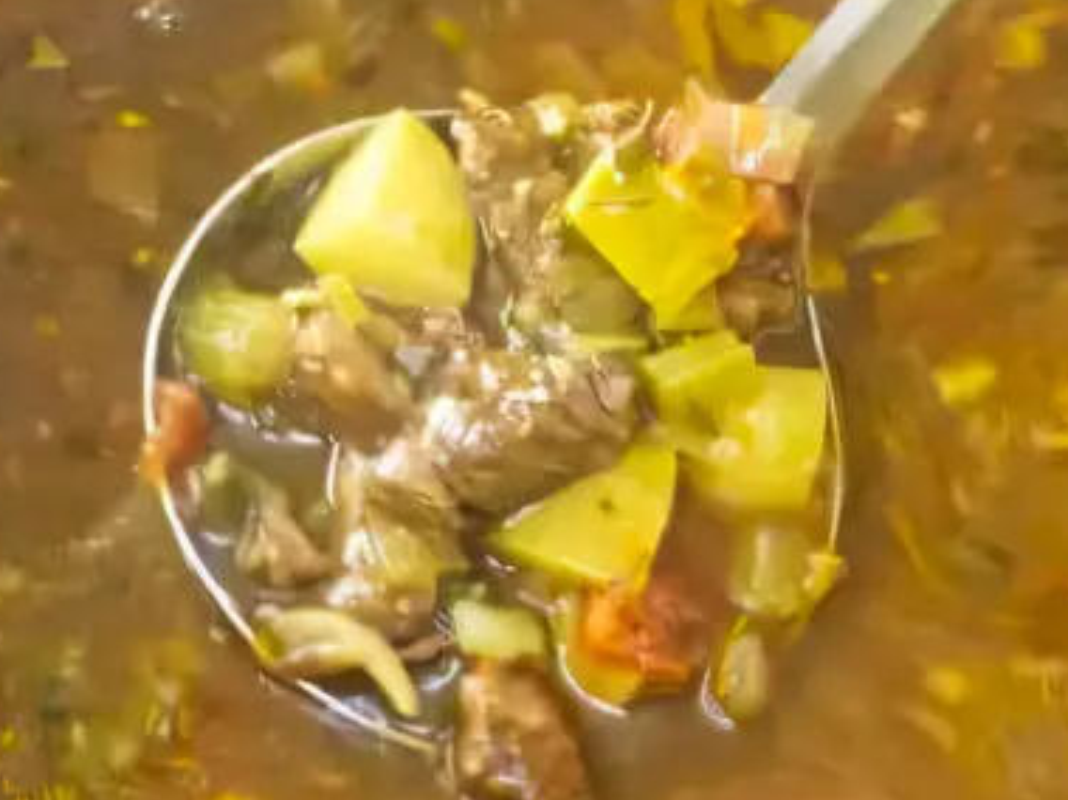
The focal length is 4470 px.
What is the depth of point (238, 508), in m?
0.670
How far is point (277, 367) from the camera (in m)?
0.676
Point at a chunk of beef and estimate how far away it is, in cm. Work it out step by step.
Location: (531, 209)
Edges: (514, 105), (564, 325)
Size in the image = √((564 − 514)² + (325 − 105)²) = 226 px
Real size ≈ 3.4 cm
Distance = focal length × real size ÷ size in the image = 4470 × 3.4 ÷ 226 = 67.2 cm
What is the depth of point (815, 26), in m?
0.711
